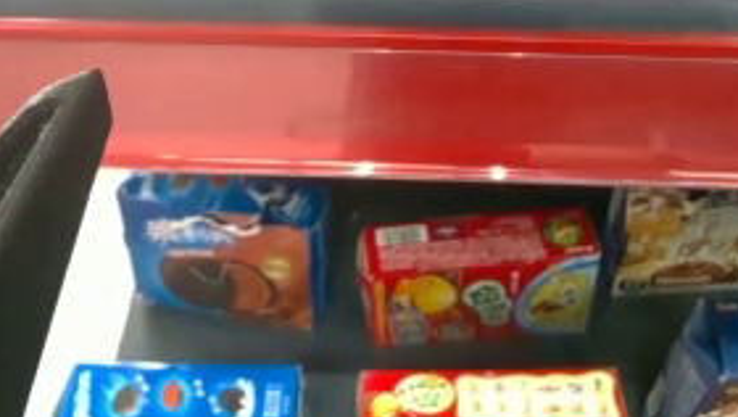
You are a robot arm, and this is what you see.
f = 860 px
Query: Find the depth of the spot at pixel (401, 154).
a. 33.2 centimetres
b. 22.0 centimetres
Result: b.
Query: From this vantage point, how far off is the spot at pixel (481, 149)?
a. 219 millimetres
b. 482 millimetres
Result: a.
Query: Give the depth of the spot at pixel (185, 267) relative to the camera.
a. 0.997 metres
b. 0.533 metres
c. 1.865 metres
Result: b.
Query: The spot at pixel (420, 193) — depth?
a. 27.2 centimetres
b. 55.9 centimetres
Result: b.
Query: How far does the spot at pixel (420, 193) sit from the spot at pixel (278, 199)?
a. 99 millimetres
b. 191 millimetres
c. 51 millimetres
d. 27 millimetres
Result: a.
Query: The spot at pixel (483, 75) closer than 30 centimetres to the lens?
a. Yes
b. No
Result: a.
